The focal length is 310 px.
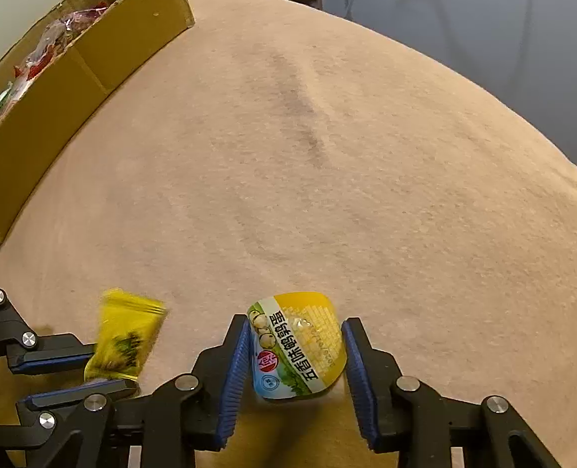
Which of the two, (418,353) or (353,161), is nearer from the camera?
(418,353)

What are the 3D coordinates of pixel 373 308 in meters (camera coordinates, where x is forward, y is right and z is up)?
(0.120, 0.035, -0.030)

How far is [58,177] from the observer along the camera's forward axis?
170 mm

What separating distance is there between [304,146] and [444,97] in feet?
0.300

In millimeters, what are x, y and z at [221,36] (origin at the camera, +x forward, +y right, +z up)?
(193, -51, 149)

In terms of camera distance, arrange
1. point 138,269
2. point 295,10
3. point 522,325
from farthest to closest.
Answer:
1. point 295,10
2. point 138,269
3. point 522,325

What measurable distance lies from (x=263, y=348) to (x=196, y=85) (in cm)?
16.4

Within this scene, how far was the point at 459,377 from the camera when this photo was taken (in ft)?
0.342

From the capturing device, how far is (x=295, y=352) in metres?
0.093

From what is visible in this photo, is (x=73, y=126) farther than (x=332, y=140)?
Yes

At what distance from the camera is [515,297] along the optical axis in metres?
0.111

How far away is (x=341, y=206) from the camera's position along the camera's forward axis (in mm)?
136

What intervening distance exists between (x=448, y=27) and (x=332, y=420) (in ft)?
2.141

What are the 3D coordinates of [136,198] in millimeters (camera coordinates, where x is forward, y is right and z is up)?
(152, -83, 20)

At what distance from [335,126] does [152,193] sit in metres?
0.102

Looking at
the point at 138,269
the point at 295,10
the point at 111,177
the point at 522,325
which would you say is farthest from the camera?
the point at 295,10

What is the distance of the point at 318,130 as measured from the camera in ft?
0.494

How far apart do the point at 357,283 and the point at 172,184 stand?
10.5 cm

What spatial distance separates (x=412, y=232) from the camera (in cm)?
12.8

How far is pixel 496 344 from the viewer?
10.6 cm

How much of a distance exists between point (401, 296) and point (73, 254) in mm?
175

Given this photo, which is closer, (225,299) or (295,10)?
(225,299)

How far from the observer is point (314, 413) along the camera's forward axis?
4.27 inches
